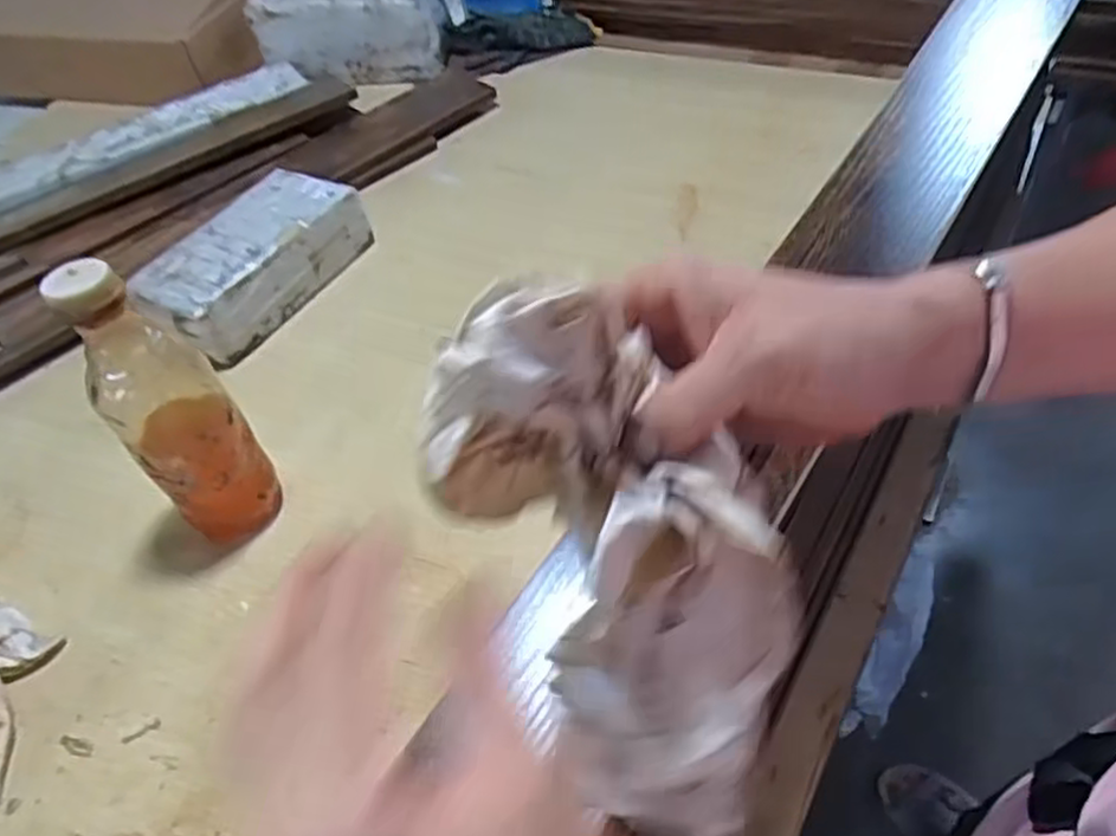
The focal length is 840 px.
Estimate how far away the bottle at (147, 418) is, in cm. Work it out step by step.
Endpoints: (58, 265), (263, 529)
Physical span ≈ 21.8 cm
Span in the image = √((263 - 58)² + (529 - 265)²) = 334 px
Distance from the camera = focal length · physical span / span in the image = 840 · 21.8 / 334 = 54.8 cm
